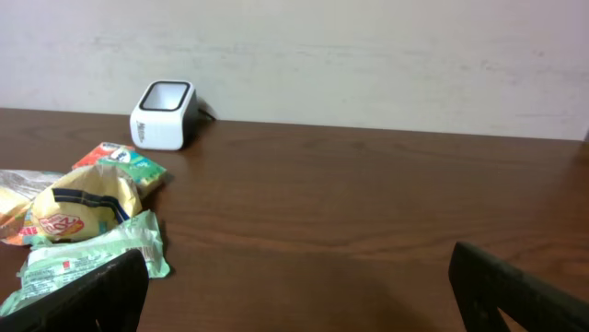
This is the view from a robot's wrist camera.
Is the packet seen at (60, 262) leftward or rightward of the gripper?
left
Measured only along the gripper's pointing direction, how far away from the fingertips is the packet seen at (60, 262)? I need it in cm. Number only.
13.1
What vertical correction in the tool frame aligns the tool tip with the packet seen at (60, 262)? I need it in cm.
down by 11.8
